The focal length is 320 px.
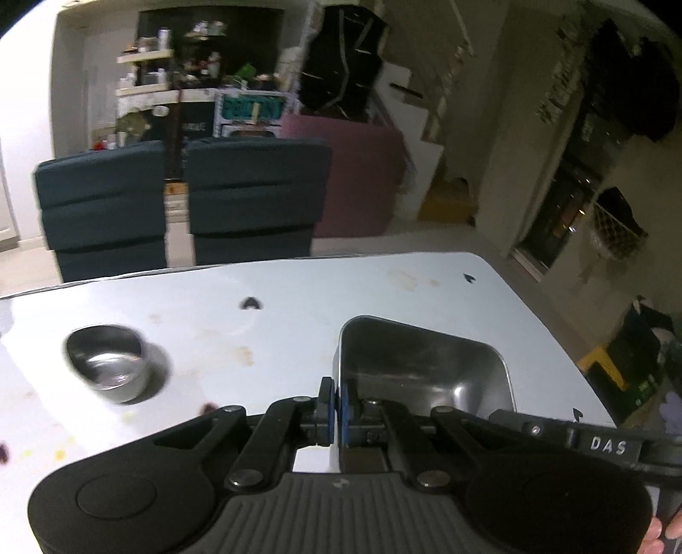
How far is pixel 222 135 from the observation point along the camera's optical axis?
150.0 cm

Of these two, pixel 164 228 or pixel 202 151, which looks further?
pixel 164 228

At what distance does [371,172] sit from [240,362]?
173.7cm

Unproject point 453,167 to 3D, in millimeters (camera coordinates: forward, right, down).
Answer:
(2438, 983, -1253)

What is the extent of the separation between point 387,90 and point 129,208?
1655 millimetres

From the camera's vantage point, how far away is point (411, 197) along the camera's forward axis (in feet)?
7.593

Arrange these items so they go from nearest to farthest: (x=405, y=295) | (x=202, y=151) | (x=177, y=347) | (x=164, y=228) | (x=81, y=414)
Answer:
(x=81, y=414) < (x=177, y=347) < (x=405, y=295) < (x=202, y=151) < (x=164, y=228)

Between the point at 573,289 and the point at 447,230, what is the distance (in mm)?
1160

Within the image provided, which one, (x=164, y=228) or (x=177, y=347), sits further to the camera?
(x=164, y=228)

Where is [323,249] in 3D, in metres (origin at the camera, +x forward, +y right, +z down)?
(1.897, -0.099, -0.374)

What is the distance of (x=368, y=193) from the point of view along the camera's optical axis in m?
1.900

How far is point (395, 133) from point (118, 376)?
192.8cm

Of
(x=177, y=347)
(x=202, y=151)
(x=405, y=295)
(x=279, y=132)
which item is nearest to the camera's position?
(x=177, y=347)

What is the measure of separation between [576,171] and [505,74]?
102.9 centimetres

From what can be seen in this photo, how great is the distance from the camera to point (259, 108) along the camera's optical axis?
146.2 cm

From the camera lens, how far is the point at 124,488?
4.7 cm

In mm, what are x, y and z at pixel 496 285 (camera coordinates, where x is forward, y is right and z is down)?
(595, 321, -53)

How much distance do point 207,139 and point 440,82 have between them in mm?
1804

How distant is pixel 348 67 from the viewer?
4.524ft

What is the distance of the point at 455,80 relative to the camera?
165.4cm

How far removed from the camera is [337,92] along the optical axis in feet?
4.845

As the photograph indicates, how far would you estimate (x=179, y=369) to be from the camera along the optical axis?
0.323 meters

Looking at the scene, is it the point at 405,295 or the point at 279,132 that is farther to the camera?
the point at 279,132
